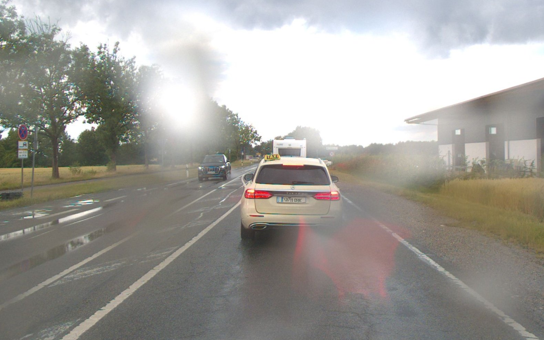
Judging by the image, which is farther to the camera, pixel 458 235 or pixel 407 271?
pixel 458 235

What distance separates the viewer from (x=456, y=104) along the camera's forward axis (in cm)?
6182

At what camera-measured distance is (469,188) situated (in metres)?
22.6

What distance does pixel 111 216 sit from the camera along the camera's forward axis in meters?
15.0

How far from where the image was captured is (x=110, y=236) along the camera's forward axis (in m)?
11.0

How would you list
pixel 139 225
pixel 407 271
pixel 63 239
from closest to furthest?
1. pixel 407 271
2. pixel 63 239
3. pixel 139 225

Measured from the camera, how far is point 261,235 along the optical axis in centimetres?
911

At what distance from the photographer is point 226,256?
8.79 meters

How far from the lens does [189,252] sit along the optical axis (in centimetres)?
883

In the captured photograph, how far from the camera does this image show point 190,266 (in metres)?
7.87

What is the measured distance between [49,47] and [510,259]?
3966 cm

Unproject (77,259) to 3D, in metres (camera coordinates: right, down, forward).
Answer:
(-2.94, 1.29, 8.66)

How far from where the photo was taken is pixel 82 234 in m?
11.5

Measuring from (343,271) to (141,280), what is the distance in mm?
3512

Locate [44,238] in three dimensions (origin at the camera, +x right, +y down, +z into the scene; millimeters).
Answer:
(-4437, 1261, 11138)

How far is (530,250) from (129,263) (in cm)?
667

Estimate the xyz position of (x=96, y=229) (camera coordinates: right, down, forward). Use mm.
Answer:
(-3773, 1210, 12234)

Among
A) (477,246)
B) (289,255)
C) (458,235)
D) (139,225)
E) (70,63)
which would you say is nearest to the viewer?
(289,255)

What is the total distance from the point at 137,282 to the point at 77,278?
2.87 feet

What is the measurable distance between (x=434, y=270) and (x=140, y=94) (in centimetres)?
5227

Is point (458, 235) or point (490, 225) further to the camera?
point (490, 225)

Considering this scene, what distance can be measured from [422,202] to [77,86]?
103 ft

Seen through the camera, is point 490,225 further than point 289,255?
Yes
